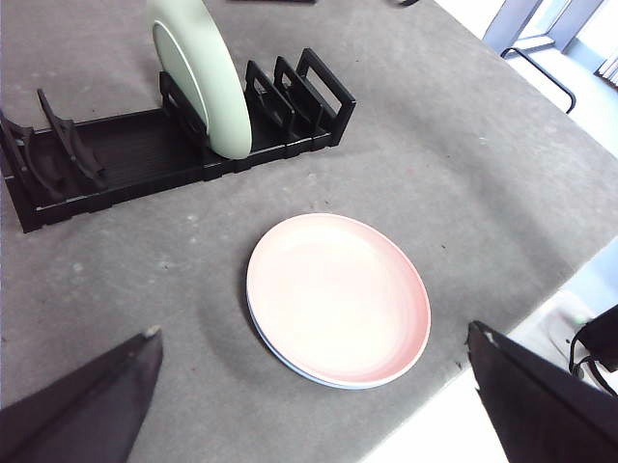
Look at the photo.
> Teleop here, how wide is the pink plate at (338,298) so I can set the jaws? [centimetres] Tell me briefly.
From the image, the width of the pink plate at (338,298) is estimated at 20.5 cm.
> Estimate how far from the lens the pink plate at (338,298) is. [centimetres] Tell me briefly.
In this image, the depth of the pink plate at (338,298) is roughly 48.6 cm.
